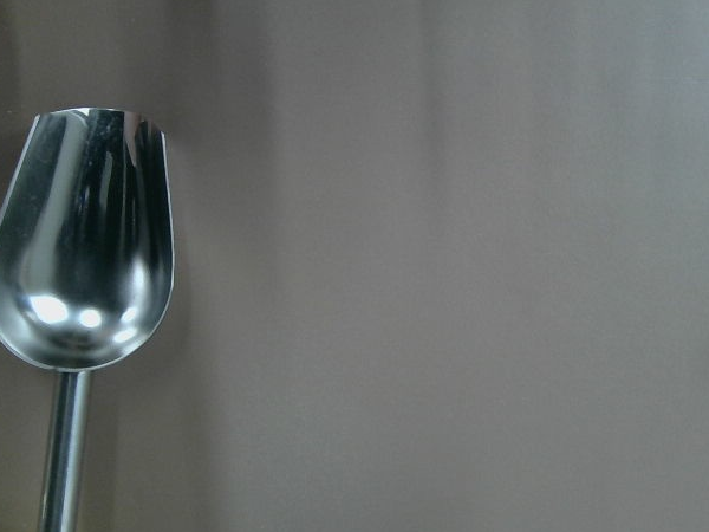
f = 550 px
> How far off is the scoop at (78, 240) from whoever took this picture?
About 29.1 cm from the camera.
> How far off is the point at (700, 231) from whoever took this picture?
About 35.4 cm from the camera.
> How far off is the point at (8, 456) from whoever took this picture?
About 33.4 cm from the camera.
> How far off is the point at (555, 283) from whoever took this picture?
About 35.0 cm from the camera.
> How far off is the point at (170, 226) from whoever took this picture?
About 30.7 cm from the camera.
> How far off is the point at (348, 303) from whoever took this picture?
About 34.1 cm from the camera.
